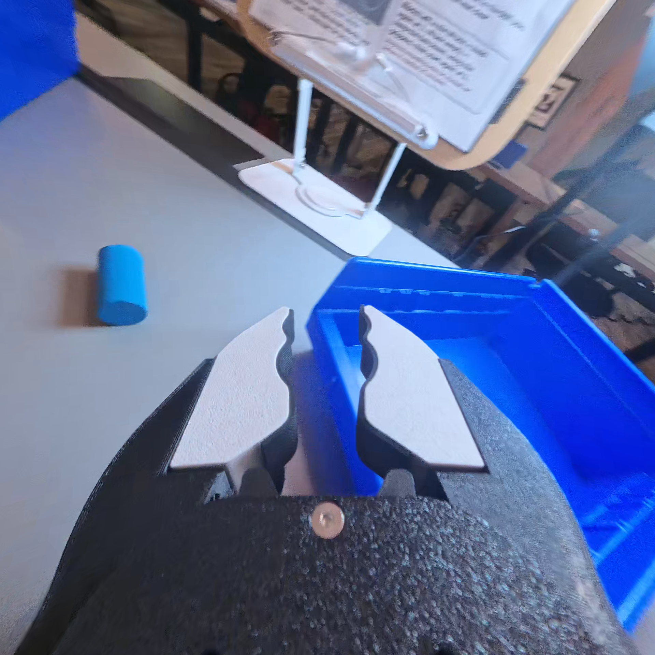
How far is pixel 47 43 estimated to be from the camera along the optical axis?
33.1cm

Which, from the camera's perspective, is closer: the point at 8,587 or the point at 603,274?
the point at 8,587

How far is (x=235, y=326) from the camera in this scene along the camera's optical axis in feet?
0.82

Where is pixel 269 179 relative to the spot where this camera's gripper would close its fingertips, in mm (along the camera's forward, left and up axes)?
(282, 89, 221)

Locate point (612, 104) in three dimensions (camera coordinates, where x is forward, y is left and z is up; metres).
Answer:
(1.644, -1.705, 1.332)

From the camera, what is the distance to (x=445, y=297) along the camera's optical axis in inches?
10.86

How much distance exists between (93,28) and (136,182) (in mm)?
512

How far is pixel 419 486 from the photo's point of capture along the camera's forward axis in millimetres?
65

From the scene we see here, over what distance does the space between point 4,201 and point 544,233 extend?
214.3cm

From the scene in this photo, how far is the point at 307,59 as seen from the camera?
0.29 metres

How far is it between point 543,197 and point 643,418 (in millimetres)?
1424

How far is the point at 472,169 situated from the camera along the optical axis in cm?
139.0

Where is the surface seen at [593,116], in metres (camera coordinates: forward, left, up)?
(1.704, -1.649, 1.311)

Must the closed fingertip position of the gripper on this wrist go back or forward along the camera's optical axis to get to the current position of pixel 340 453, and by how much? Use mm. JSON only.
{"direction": "forward", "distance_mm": 72}

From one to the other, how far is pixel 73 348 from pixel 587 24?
19.49 inches

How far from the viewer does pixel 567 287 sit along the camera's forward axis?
167.1 centimetres

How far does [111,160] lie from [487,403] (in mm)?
441

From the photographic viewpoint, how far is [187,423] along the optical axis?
0.235 feet

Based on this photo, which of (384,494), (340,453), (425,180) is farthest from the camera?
(425,180)

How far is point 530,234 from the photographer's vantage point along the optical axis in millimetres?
1246

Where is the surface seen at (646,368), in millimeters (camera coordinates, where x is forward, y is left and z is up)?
(2485, -2885, -372)

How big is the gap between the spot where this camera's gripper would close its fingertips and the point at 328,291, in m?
0.07

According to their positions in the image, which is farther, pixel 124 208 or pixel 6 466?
pixel 124 208

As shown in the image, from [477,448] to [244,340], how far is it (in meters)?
0.08

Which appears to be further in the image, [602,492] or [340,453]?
[602,492]

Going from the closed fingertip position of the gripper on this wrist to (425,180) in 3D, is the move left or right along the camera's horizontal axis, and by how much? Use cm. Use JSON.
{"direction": "right", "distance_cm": 82.7}

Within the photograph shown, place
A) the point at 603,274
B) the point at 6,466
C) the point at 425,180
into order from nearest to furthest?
the point at 6,466 < the point at 603,274 < the point at 425,180
